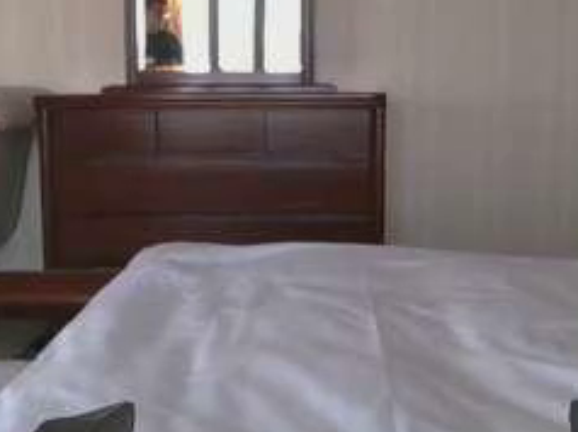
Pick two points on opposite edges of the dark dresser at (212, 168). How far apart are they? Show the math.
Actual span ~ 113.0 cm
Edge pixels: (40, 178), (384, 159)
Span in pixels = sqrt((384 - 40)**2 + (178 - 159)**2) = 345 px
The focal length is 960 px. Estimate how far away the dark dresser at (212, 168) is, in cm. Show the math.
Depth = focal length * actual span / span in pixels = 960 * 113.0 / 345 = 314.4 cm
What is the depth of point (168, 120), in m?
3.13
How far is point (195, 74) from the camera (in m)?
3.55
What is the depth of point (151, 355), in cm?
110.4
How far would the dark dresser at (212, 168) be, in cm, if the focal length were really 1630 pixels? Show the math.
Depth = focal length * actual span / span in pixels = 1630 * 113.0 / 345 = 533.9 cm
